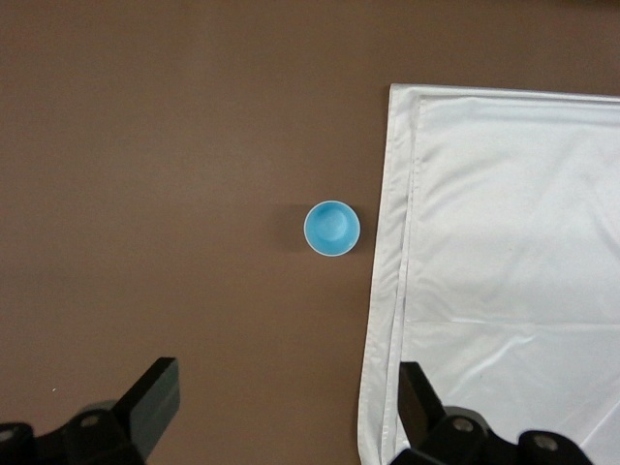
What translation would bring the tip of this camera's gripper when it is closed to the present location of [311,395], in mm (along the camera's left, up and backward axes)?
(-8, -204, -463)

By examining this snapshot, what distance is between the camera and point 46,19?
1.914 feet

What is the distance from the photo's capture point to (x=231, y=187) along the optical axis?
599mm

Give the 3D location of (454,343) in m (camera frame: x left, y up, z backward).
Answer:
(-0.231, -0.174, -0.609)

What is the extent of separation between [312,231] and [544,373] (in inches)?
17.61

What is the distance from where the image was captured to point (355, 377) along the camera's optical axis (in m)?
0.622

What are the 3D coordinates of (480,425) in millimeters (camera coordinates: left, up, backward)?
(-48, -54, -106)

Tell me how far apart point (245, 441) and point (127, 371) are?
233mm

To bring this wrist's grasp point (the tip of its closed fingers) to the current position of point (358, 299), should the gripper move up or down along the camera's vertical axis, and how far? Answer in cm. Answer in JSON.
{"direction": "down", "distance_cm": 4.0}

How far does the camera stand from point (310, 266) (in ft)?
1.992

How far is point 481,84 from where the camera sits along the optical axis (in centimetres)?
57.2

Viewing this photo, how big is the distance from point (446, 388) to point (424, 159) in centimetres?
37.6

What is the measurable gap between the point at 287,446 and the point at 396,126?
559 millimetres

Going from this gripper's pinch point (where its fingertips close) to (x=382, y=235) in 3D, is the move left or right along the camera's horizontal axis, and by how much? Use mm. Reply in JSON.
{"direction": "right", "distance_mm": 120}

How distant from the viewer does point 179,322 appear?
622 millimetres

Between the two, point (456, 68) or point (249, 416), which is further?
point (249, 416)

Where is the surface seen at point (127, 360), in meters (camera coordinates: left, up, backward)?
(0.314, -0.210, -0.630)

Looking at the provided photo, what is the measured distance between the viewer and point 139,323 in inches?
24.56

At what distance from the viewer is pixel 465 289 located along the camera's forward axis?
60.0 cm

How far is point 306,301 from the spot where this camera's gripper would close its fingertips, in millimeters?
451

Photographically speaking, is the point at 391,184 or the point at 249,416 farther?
the point at 249,416

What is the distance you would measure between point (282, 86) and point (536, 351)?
1.930ft

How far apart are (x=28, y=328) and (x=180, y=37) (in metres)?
0.545

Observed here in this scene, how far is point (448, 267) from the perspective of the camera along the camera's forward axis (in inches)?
23.55

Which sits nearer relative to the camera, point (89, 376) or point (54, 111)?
point (54, 111)
